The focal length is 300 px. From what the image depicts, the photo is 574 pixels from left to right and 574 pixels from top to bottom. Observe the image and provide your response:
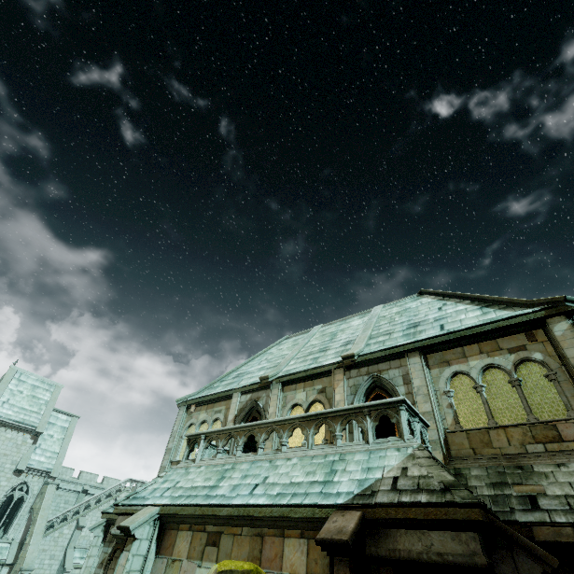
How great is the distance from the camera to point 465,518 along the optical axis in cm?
507

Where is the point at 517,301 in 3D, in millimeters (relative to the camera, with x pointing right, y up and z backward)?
(8207, -544, -10485)

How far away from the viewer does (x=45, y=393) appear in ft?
110

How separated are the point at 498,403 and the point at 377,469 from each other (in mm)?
17408

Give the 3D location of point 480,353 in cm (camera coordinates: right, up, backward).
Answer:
(648, -226, -986)

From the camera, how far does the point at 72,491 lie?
3373 cm

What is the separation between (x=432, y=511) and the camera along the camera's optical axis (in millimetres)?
5384

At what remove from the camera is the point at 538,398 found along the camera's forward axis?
1356 centimetres

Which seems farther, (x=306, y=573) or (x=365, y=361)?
(x=365, y=361)

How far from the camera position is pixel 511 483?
712 cm

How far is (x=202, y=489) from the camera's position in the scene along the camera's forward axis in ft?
30.4

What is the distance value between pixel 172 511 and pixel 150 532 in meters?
0.92

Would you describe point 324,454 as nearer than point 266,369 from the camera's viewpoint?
Yes

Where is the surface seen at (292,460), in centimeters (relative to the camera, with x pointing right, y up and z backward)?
(17, -514, -869)

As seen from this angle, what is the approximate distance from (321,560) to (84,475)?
4532cm

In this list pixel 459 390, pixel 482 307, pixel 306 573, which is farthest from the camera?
pixel 459 390

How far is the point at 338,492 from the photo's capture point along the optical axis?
673 centimetres

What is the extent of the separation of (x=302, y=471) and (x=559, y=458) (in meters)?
6.39

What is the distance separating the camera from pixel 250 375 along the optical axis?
17378 millimetres

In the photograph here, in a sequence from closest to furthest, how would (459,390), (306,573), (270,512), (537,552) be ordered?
(537,552)
(306,573)
(270,512)
(459,390)

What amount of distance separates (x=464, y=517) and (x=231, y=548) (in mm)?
5779

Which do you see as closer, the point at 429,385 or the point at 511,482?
the point at 511,482

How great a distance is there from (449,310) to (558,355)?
4.70 metres
